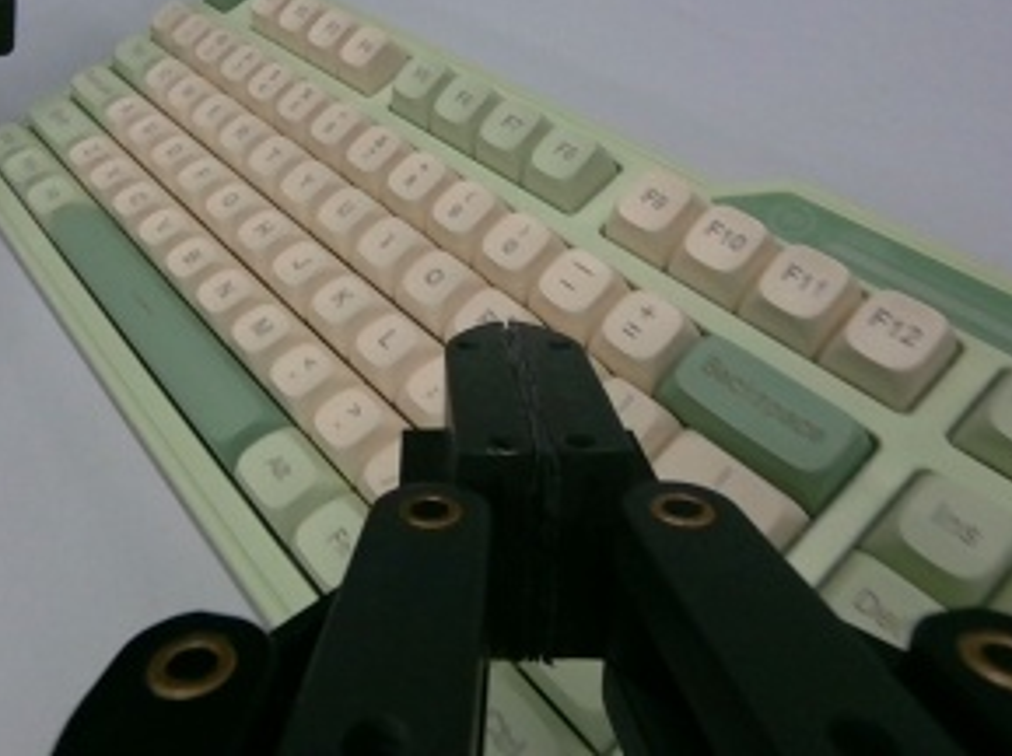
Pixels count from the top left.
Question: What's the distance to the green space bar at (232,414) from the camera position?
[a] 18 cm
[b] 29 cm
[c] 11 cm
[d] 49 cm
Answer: [a] 18 cm

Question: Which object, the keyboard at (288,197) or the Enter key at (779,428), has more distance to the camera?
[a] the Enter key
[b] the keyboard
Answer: [b] the keyboard

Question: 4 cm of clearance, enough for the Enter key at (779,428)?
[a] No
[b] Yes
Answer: [b] Yes

